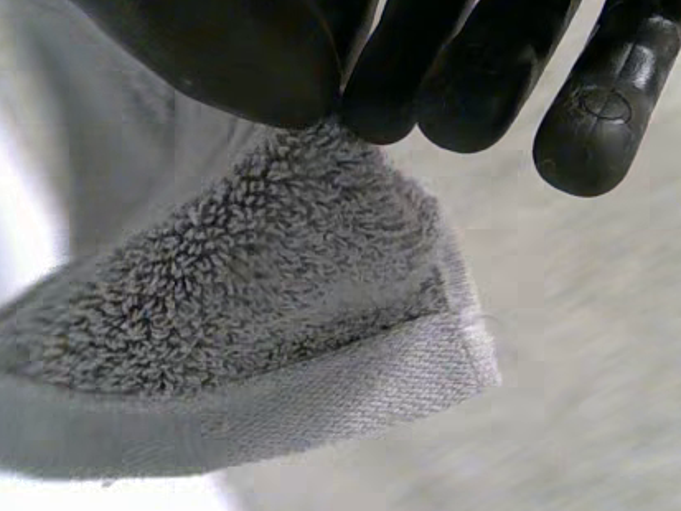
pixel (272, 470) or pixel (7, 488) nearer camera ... pixel (7, 488)
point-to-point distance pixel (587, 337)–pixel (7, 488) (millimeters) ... 445
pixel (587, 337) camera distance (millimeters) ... 560
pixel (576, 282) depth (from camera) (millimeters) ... 564
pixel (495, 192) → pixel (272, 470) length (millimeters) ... 327
